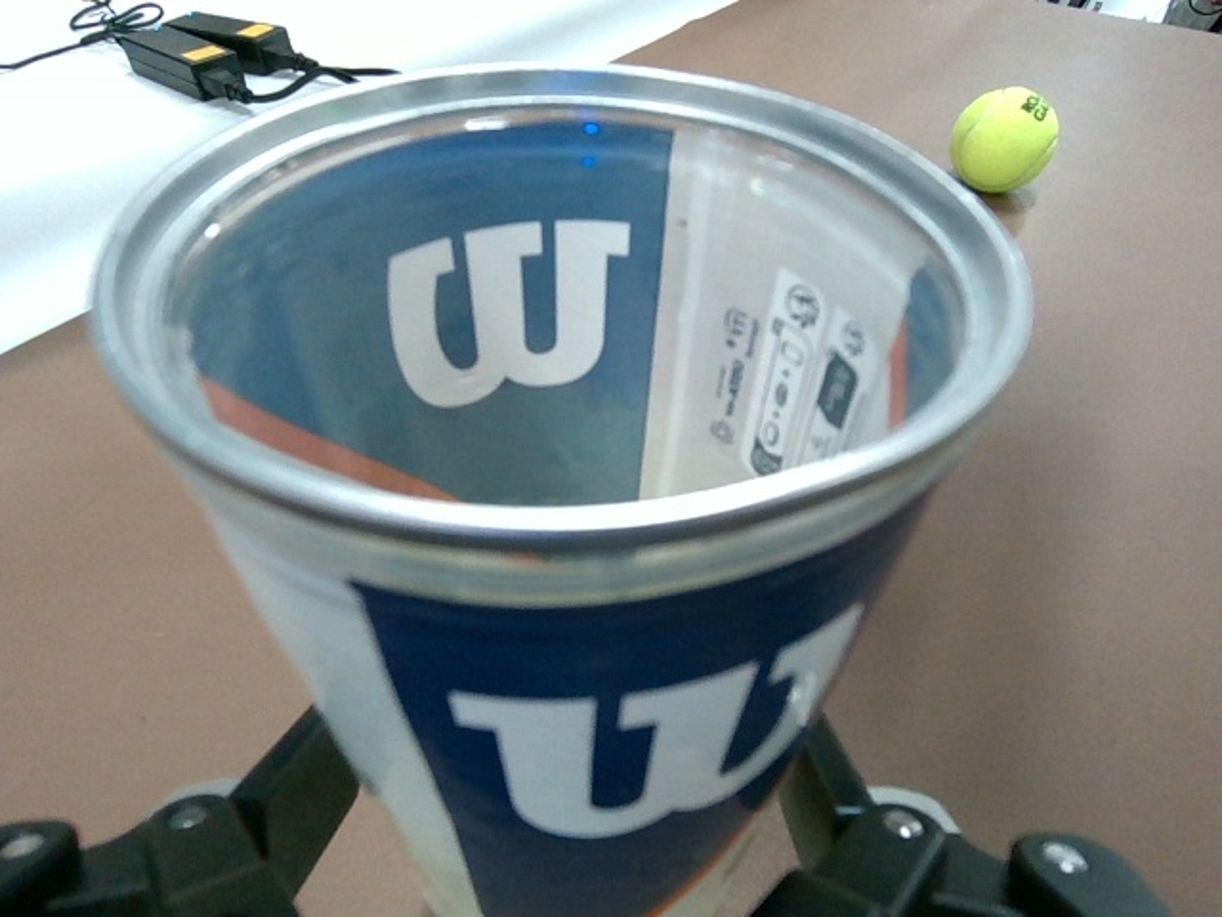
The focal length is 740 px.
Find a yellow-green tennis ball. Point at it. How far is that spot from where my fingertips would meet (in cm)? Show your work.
Where the fingertips would meet: at (570, 746), depth ≈ 16.4 cm
Yellow-green tennis ball: at (1003, 142), depth ≈ 47.2 cm
Forward = object depth − fingertip depth = 47.2 − 16.4 = 30.8 cm
Right of the fingertips ≈ 25.9 cm
Down from the fingertips ≈ -27.1 cm
Distance = √(forward² + right² + down²) = √(30.8² + 25.9² + (-27.1)²) = 48.5 cm
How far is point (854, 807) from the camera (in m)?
0.115
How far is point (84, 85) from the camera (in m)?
0.594
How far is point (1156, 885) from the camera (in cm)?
21.9
